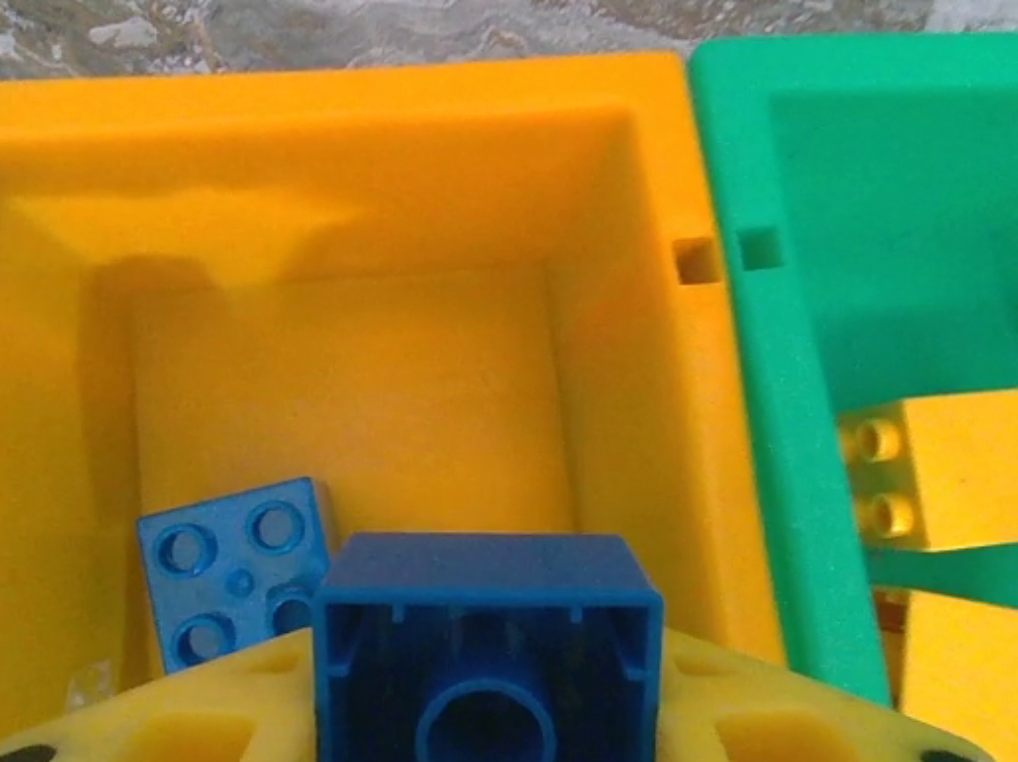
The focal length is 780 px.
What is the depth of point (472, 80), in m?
0.117
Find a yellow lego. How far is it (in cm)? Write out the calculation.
Position in the image: (959, 470)
Opposite edges: (958, 395), (974, 544)
Size in the image = √((974 − 958)² + (544 − 395)²) = 150 px
Real size ≈ 3.1 cm
Distance = focal length × real size ÷ size in the image = 780 × 3.1 ÷ 150 = 16.1 cm
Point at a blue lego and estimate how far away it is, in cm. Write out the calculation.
Position in the image: (488, 666)
Opposite edges: (317, 694), (658, 694)
Size in the image = 658 − 317 = 341 px
Real size ≈ 3.0 cm
Distance = focal length × real size ÷ size in the image = 780 × 3.0 ÷ 341 = 6.9 cm
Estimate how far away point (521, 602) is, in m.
0.070
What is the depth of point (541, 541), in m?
0.085
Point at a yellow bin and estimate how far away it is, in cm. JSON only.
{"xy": [430, 289], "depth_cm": 18.7}
